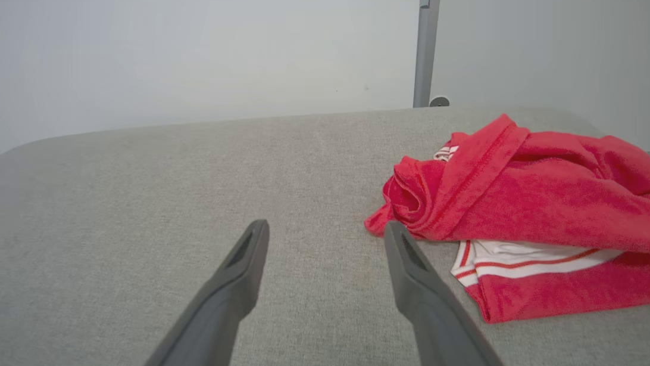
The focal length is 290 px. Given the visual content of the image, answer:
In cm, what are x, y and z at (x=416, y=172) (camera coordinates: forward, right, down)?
(24.6, 7.7, -0.8)

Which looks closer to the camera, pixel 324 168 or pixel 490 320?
pixel 490 320

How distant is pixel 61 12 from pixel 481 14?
0.87 metres

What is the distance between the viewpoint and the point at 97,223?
328 millimetres

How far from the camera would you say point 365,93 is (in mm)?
647

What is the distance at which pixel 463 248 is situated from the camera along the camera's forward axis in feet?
0.81

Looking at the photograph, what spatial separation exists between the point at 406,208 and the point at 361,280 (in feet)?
0.23

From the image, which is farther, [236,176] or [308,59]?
[308,59]

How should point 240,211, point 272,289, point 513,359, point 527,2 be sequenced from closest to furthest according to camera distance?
point 513,359, point 272,289, point 240,211, point 527,2

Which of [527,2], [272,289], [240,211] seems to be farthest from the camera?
[527,2]

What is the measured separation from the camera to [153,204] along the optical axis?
335 millimetres

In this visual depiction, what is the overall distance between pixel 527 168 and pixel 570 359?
13.4 cm

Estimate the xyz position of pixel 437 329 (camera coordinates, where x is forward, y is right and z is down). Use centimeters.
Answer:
(7.0, 2.7, 3.5)

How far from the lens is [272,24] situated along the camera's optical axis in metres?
0.57

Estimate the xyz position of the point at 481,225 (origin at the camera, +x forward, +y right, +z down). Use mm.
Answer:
(233, 124, 34)

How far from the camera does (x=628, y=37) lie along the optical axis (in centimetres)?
55.9

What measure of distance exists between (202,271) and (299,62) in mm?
489

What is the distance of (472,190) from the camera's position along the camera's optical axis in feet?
0.77

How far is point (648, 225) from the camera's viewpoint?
0.20 meters

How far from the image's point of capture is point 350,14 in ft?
1.80

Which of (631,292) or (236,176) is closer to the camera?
(631,292)

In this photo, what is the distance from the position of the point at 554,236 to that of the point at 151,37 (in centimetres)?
75.4

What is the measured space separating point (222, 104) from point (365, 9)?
38.4 centimetres
